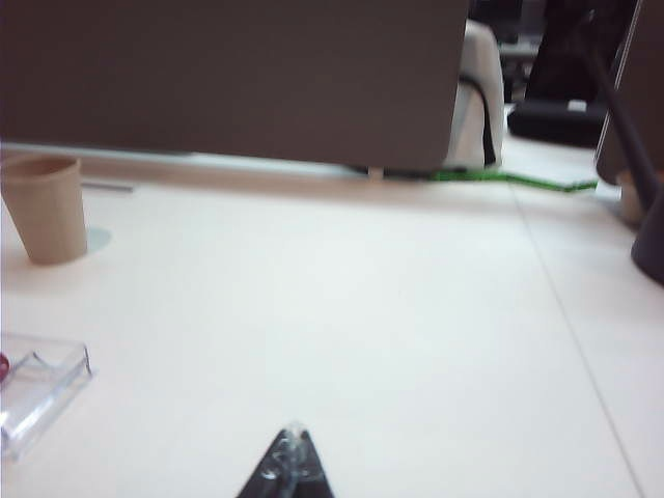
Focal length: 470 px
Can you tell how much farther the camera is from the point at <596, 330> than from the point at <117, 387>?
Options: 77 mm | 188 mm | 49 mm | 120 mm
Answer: 77 mm
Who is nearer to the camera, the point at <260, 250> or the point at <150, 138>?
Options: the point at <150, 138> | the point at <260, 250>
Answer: the point at <260, 250>
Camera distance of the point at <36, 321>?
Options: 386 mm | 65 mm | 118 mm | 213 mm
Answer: 386 mm
